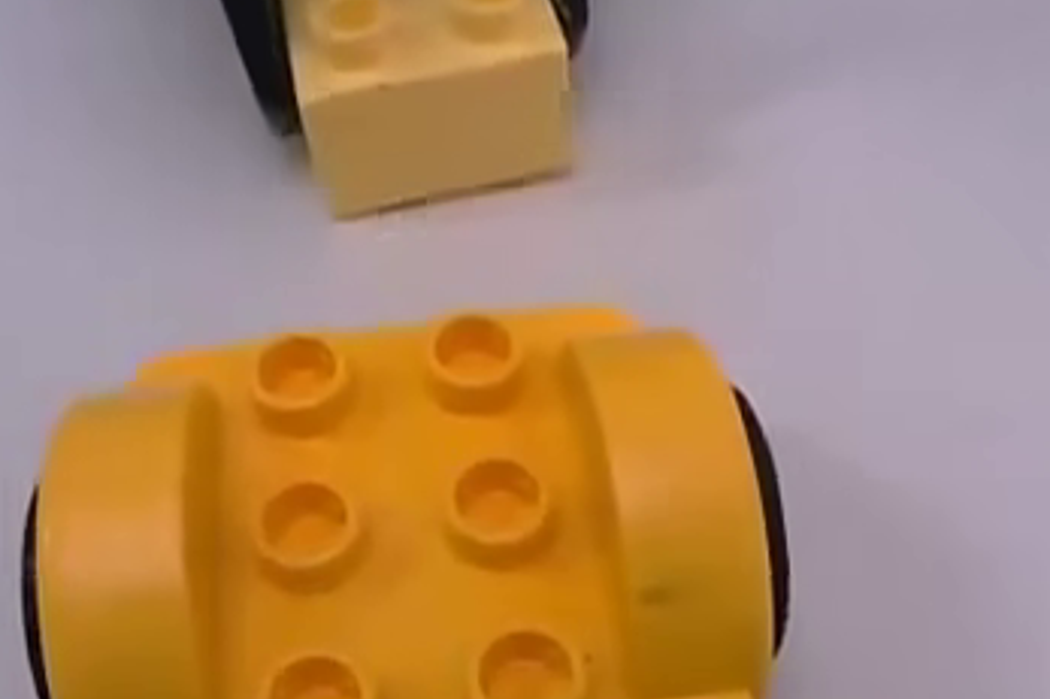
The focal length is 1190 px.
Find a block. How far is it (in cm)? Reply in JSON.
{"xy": [425, 37], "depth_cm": 14.0}
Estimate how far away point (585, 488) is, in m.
0.100
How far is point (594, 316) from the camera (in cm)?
11.6
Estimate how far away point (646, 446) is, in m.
0.093
